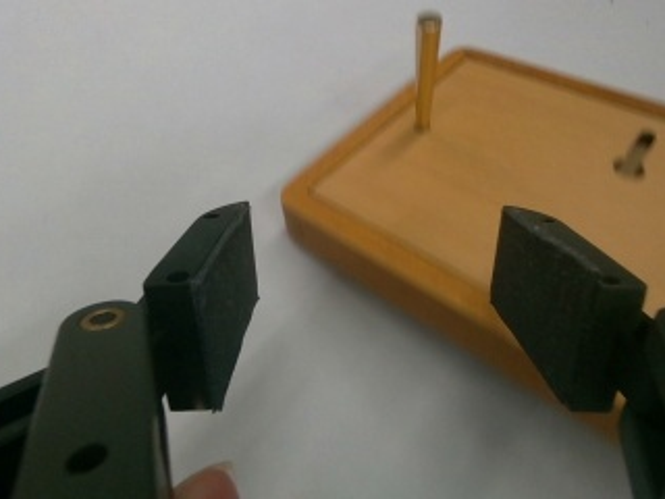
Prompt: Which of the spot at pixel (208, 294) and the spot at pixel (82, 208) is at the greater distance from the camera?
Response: spot at pixel (82, 208)

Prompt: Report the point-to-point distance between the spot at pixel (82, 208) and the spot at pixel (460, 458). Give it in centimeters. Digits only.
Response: 14.8

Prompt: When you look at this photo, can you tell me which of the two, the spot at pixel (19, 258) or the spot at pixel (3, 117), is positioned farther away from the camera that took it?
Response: spot at pixel (3, 117)

